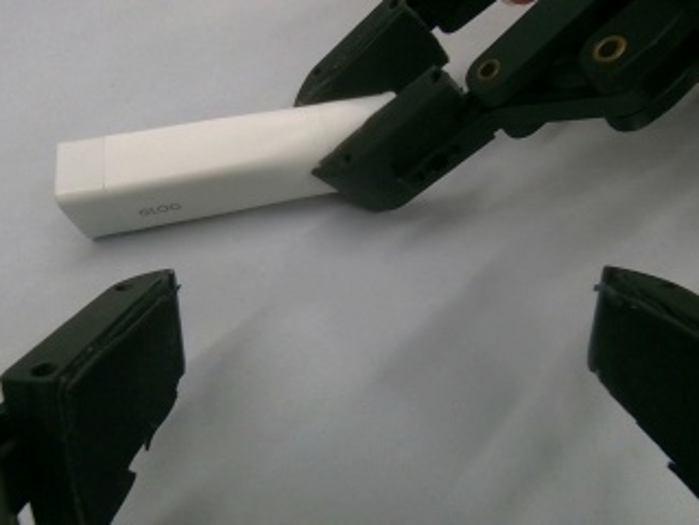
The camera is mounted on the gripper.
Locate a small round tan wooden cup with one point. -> I don't see a small round tan wooden cup.
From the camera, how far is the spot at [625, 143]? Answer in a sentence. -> The camera sees the spot at [625, 143] at a depth of 0.155 meters.
